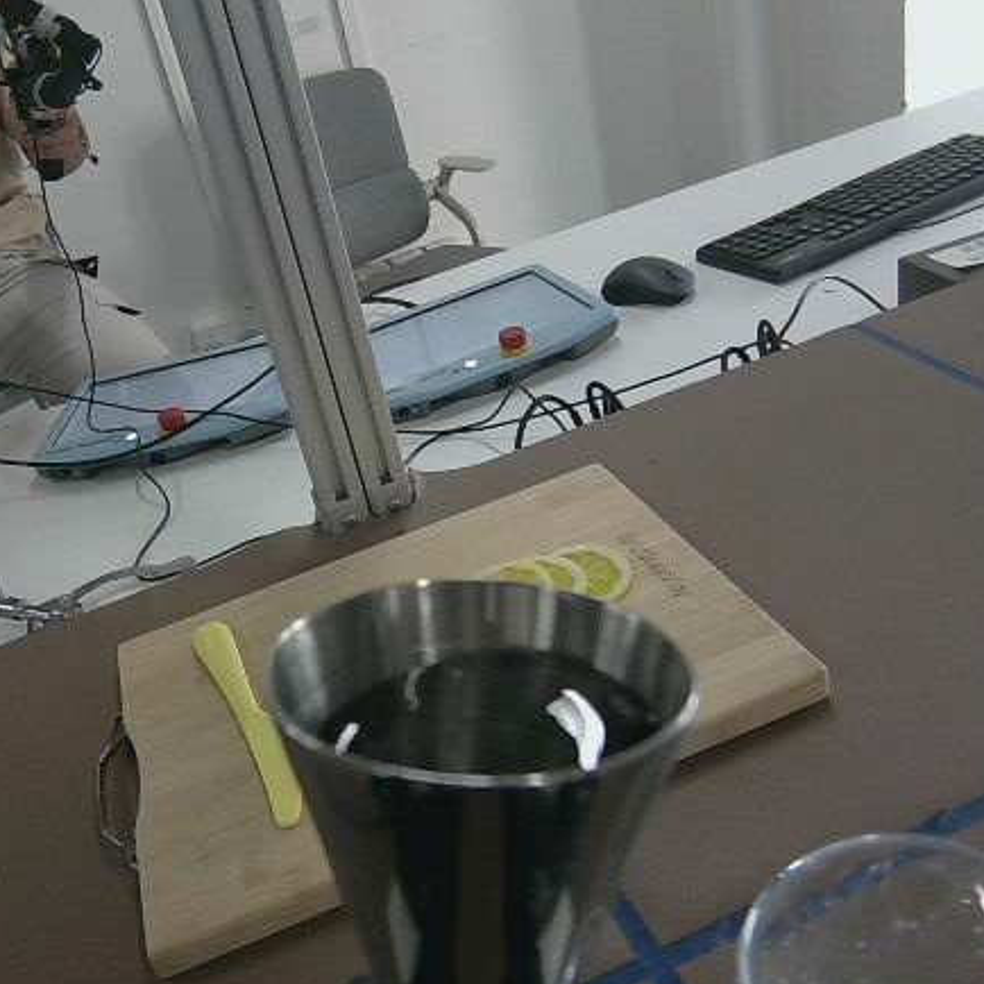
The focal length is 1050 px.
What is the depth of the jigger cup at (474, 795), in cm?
18.6
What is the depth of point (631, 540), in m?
0.609
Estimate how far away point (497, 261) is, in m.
1.388
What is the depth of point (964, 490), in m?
0.603
